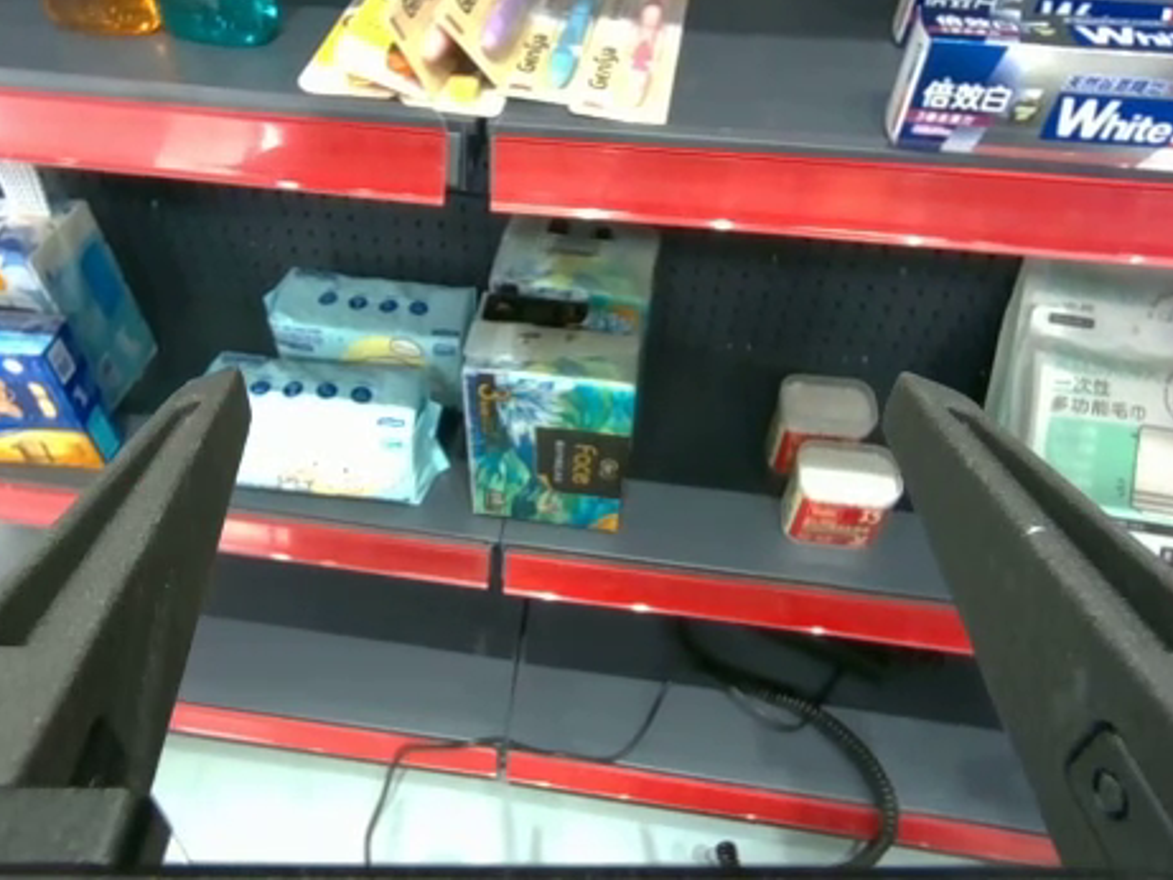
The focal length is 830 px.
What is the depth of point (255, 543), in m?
0.750
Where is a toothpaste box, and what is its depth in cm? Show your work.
Location: (1159, 95)
Edge pixels: (1105, 163), (1115, 24)
Span in pixels = √((1115 − 1105)² + (163 − 24)²) = 139 px
Real span ≈ 6.4 cm
Distance from the camera = focal length × real span ÷ span in pixels = 830 × 6.4 ÷ 139 = 38.2 cm
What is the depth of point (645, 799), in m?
0.978
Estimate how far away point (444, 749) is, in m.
0.965
